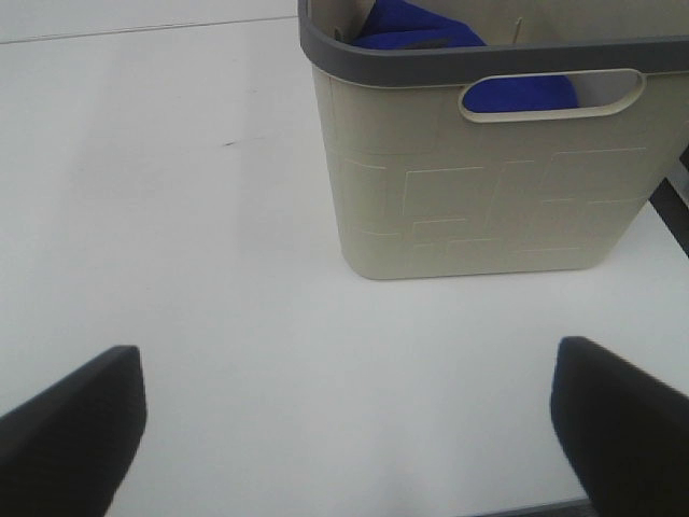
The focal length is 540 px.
Let me check the distance from the spot at column 494, row 212 to the blue cloth near column 431, row 32. [cm] Number only.
Answer: 30.0
what depth is the spot at column 494, row 212 at
[cm] Number only.
Answer: 35.6
the depth at the blue cloth near column 431, row 32 in cm? Number only.
Answer: 57.7
Q: distance between the spot at column 632, row 413 and the spot at column 587, row 311 in cm? Number only.
Answer: 34.4
how much farther is the spot at column 54, row 225 compared to the spot at column 662, row 117
[cm] Number only.
Answer: 18.4
